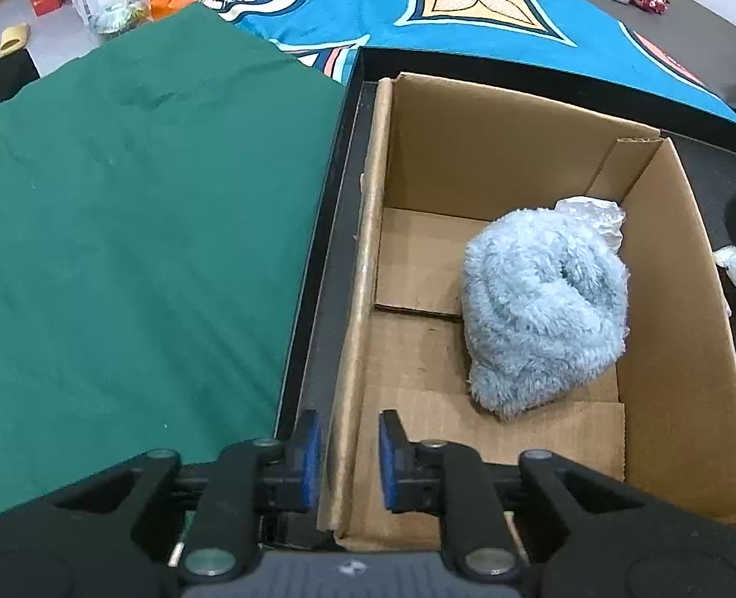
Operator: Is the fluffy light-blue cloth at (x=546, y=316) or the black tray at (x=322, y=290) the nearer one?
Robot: the fluffy light-blue cloth
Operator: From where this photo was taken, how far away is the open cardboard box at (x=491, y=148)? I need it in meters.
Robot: about 0.237 meters
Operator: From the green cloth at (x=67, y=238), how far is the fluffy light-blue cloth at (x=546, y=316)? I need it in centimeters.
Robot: about 30.6 centimeters
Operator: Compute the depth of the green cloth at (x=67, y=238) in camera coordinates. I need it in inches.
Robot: about 11.4 inches
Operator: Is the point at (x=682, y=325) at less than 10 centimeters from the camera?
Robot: no
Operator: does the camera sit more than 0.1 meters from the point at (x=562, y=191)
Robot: yes
